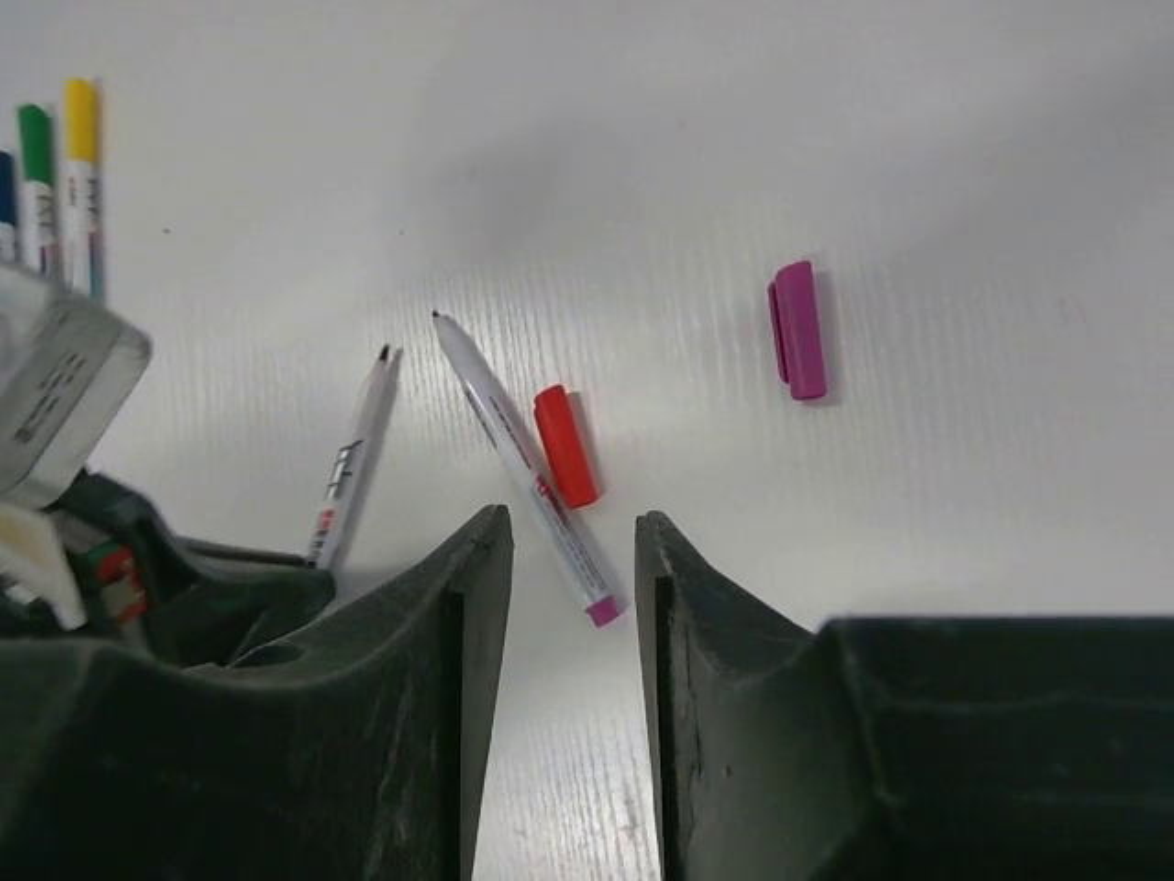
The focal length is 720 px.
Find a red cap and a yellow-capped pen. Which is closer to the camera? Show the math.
Red cap: at (553, 404), depth ≈ 24.8 cm
Yellow-capped pen: at (83, 256), depth ≈ 35.1 cm
Compare the depths: 24.8 < 35.1
Answer: red cap
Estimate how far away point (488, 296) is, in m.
0.269
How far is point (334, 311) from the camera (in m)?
0.295
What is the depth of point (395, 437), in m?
0.280
